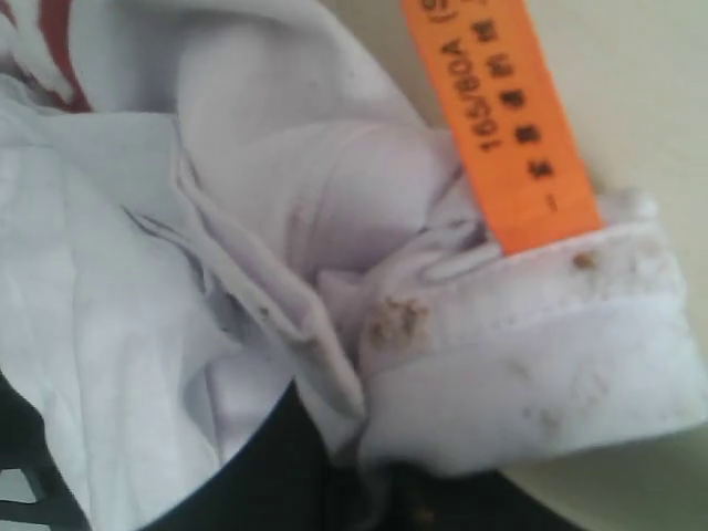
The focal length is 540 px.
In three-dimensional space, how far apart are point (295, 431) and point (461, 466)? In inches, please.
Approximately 1 in.
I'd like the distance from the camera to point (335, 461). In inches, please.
Approximately 3 in.
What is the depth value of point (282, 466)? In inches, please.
Approximately 3 in.
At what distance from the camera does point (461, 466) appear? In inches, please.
Approximately 3 in.
